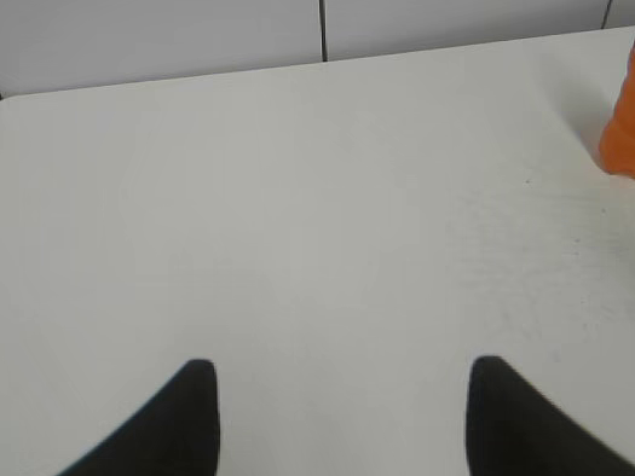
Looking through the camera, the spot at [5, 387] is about 43.2 cm away.
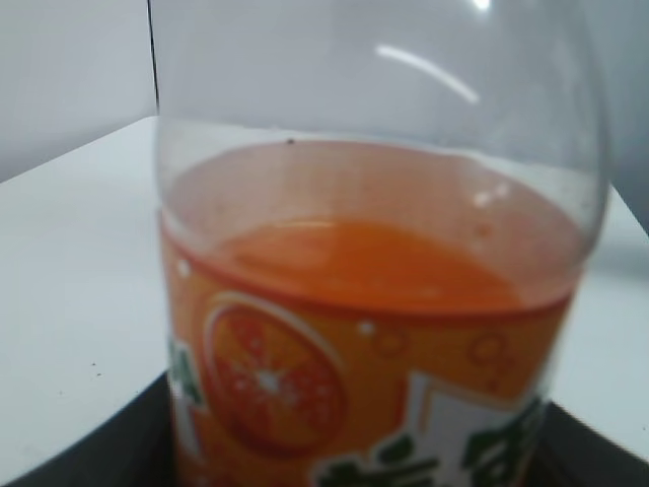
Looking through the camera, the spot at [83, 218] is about 39.9 cm away.
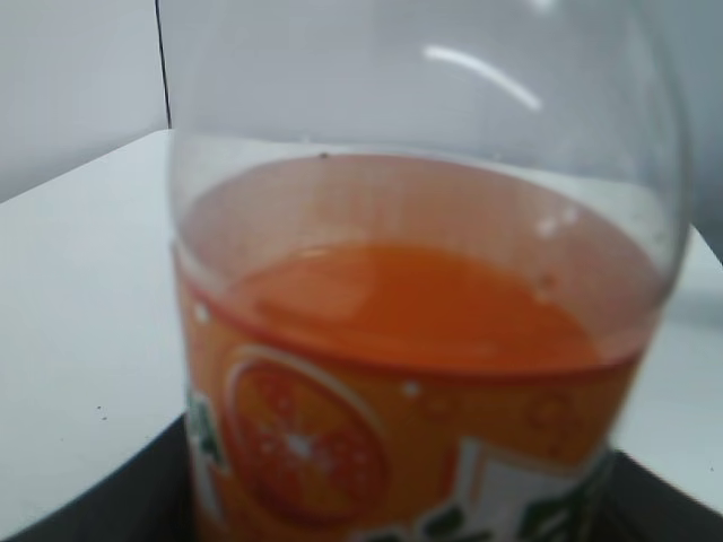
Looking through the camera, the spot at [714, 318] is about 34.4 cm away.
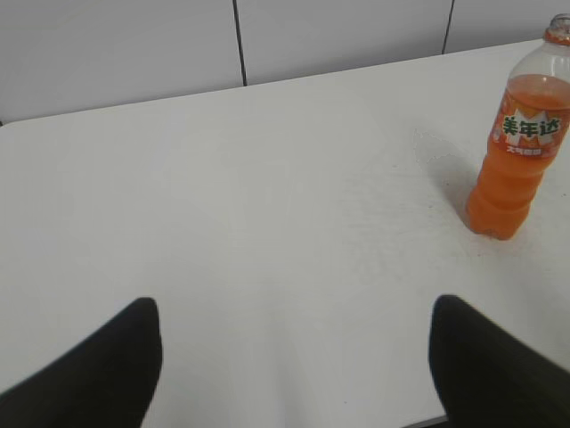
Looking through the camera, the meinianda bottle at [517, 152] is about 39.2 cm away.
